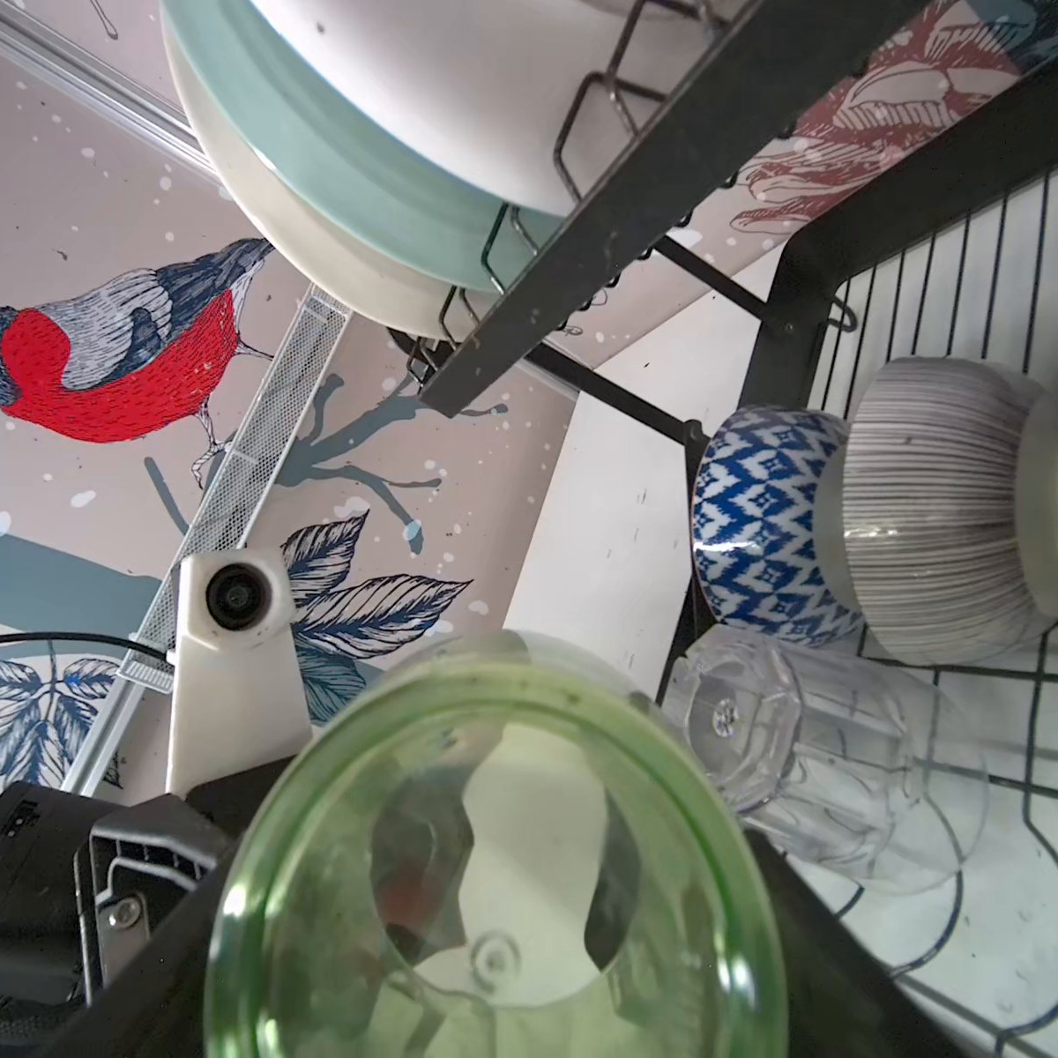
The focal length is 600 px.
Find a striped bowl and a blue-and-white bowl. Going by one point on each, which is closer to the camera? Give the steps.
Striped bowl: at (949, 607), depth ≈ 19.5 cm
Blue-and-white bowl: at (773, 446), depth ≈ 25.9 cm
Depths: 19.5 < 25.9
Answer: striped bowl
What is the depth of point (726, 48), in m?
0.09
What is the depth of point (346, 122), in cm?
16.5
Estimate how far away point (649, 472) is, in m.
0.57
